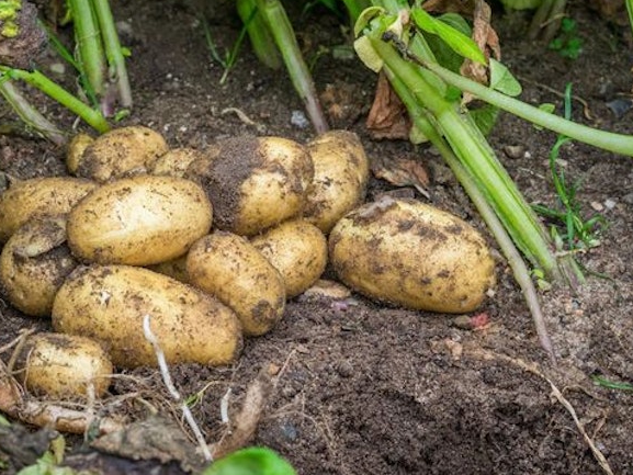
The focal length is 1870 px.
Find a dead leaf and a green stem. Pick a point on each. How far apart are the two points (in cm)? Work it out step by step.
Dead leaf: at (387, 114), depth ≈ 107.2 cm
Green stem: at (550, 120), depth ≈ 98.7 cm
Difference across the image ≈ 7.4 cm
Depth difference = 107.2 - 98.7 = 8.5 cm
Distance = sqrt(difference across the image^2 + depth difference^2) = sqrt(7.4^2 + 8.5^2) = 11.3 cm
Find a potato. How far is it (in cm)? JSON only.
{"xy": [155, 298], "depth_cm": 92.9}
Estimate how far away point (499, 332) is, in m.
0.965
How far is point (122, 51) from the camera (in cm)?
114.6
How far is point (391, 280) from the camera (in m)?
0.974
